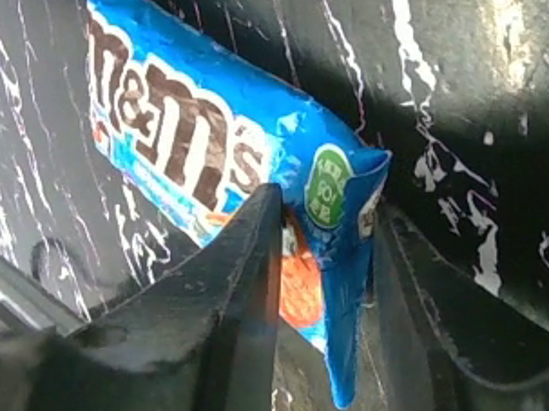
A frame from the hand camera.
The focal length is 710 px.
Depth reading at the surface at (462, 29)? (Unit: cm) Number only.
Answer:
11.5
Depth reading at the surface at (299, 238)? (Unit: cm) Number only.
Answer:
14.9
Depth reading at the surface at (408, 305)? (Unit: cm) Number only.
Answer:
10.0
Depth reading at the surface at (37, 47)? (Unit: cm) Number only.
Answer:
30.8
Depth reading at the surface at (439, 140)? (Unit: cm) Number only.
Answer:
13.0
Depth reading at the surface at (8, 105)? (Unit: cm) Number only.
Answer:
37.8
